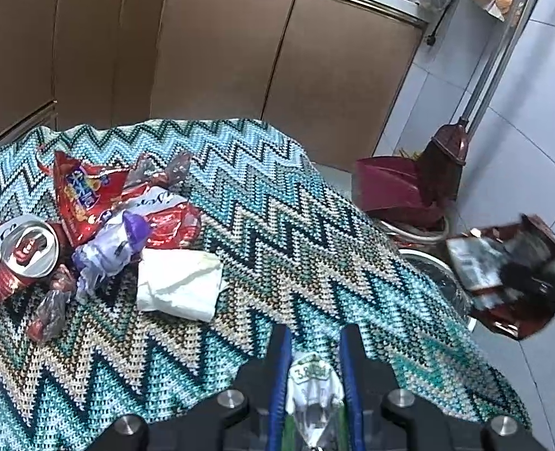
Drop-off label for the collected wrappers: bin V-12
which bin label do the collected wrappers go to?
They go to bin V-12.
Please compute the straight-line distance between the zigzag-clothed bench at <266, 215> and the spot at <477, 362>.
Around 26.9 centimetres.
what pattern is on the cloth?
Zigzag chevron stripes
Check whether the spot at <234, 341> lies at a greater depth than the zigzag-clothed bench at <266, 215>.
No.
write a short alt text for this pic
Robot grippers clearing wrappers and other litter from a cloth-covered surface.
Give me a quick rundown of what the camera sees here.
A surface covered in a patterned cloth has a can, crumpled wrappers and a folded white tissue or napkin on its left side. The gripper's jaws are at the bottom with a crumpled shiny piece between them, and another dark gripper on the right holds a shiny wrapper near a bin. Brown panels, pale tiled walls and a maroon dustpan are in the background.
